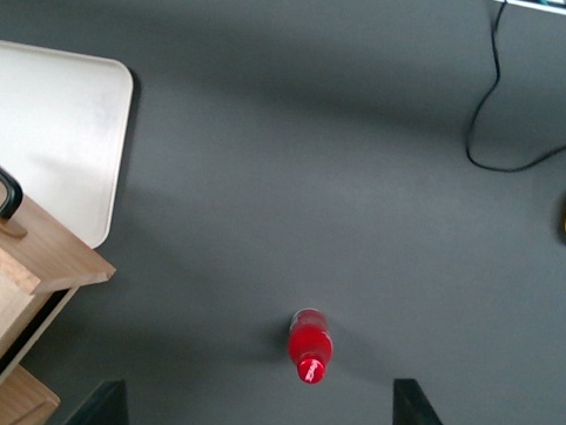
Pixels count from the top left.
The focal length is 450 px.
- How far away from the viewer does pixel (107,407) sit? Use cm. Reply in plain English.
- Approximately 12.5 centimetres.
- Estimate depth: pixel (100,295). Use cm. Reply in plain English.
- The depth is 64.4 centimetres.
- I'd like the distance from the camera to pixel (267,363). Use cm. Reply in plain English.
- Around 63.6 centimetres.
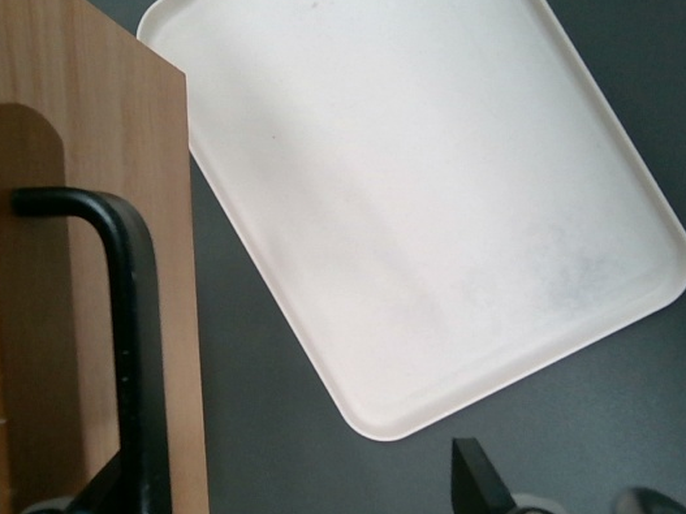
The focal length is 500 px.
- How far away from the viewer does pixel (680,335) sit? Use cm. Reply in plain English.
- Approximately 34.7 centimetres.
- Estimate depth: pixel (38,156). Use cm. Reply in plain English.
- The depth is 13.9 centimetres.
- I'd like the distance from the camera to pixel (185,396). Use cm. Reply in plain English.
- Around 20.9 centimetres.
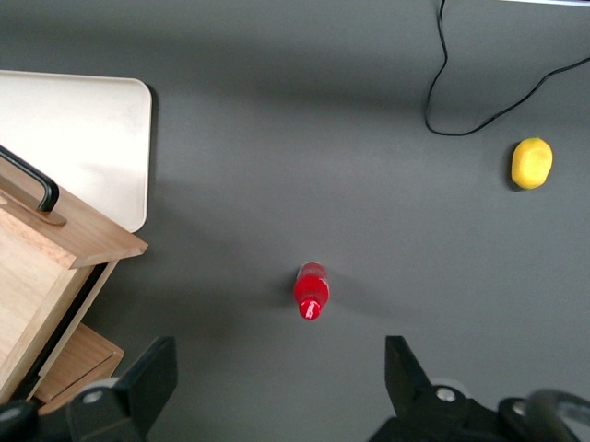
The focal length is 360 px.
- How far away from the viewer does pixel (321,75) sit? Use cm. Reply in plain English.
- Approximately 60.4 centimetres.
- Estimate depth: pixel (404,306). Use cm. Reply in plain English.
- The depth is 62.8 centimetres.
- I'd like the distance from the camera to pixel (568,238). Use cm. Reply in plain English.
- Around 60.8 centimetres.
